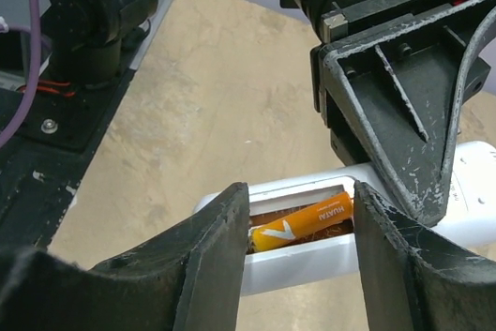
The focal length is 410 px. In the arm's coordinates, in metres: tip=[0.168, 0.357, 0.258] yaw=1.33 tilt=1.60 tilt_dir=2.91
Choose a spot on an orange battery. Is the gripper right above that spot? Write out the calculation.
Orange battery: pixel (330, 212)
Spot straight below the gripper: (280, 221)
Offset right in the image ≈ 0.017 m
Offset up in the image ≈ 0.002 m
Image right, in the arm's axes = (cos(yaw), sin(yaw)) = (cos(1.33), sin(1.33)) = (0.238, 0.971)
Image up, in the arm's axes = (-sin(yaw), cos(yaw)) = (-0.971, 0.238)
Move = offset right * image right + offset up * image up = 0.017 * (0.238, 0.971) + 0.002 * (-0.971, 0.238) = (0.002, 0.017) m
Goal = tip + move = (0.168, 0.357) + (0.002, 0.017) = (0.170, 0.374) m
Length of the move = sqrt(0.002^2 + 0.017^2) = 0.017 m
Lined up (within 0.02 m)? 0.017 < 0.02, so yes
